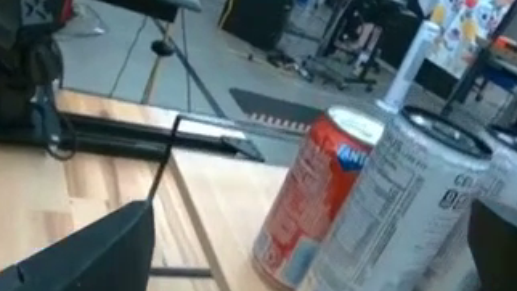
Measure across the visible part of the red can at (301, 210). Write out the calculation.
Actual size ≈ 12.5 cm
Endpoints: (266, 276), (356, 111)
Apparent size = √((356 − 266)² + (276 − 111)²) = 188 px
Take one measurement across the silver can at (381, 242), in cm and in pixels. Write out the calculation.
Actual size ≈ 5.2 cm
Endpoints: (337, 218), (424, 266)
Apparent size = √((424 − 337)² + (266 − 218)²) = 99 px
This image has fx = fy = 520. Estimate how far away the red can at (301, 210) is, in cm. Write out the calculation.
Distance = focal length × actual size ÷ apparent size = 520 × 12.5 ÷ 188 = 34.6 cm
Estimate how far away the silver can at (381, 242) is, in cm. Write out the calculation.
Distance = focal length × actual size ÷ apparent size = 520 × 5.2 ÷ 99 = 27.3 cm
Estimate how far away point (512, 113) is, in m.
3.417
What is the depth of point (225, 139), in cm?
84.2
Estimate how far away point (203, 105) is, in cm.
320.6
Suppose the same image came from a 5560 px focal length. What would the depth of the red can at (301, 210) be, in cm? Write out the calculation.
Distance = focal length × actual size ÷ apparent size = 5560 × 12.5 ÷ 188 = 369.7 cm
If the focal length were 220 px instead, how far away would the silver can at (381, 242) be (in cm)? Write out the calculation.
Distance = focal length × actual size ÷ apparent size = 220 × 5.2 ÷ 99 = 11.6 cm
